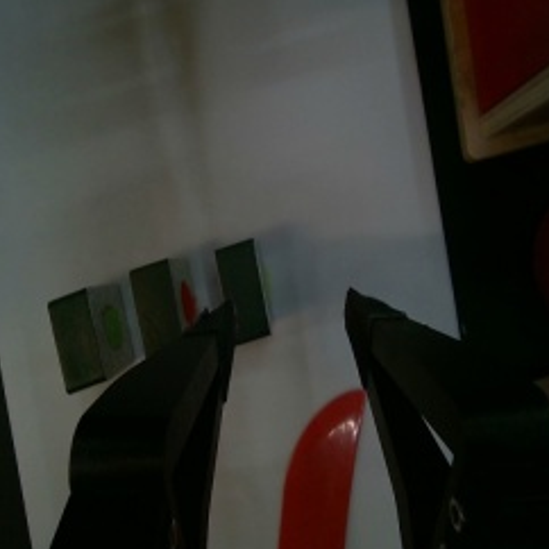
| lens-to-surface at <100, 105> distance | 20.6 cm |
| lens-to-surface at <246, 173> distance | 20.5 cm |
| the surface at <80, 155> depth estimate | 20.7 cm |
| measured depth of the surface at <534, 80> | 15.5 cm |
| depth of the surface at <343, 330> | 20.4 cm |
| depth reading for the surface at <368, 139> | 20.3 cm |
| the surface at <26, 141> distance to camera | 20.8 cm |
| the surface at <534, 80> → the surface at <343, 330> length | 12.6 cm |
